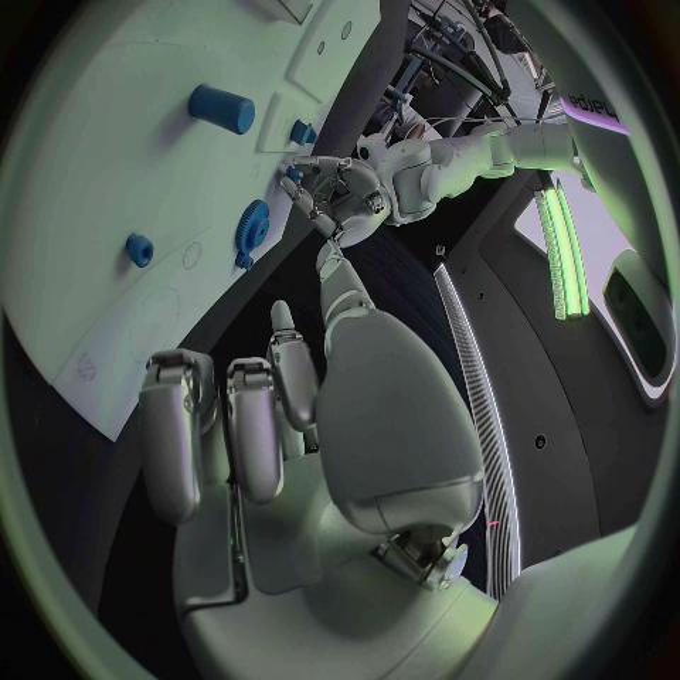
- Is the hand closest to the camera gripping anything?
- No, it looks empty.
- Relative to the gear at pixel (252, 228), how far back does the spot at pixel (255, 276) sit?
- 15.3 cm
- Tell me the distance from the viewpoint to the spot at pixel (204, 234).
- 14.9 cm
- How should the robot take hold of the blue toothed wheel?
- Pinch it gently by its rim.
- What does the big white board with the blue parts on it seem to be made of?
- It looks like smooth, pale plastic or a painted panel.
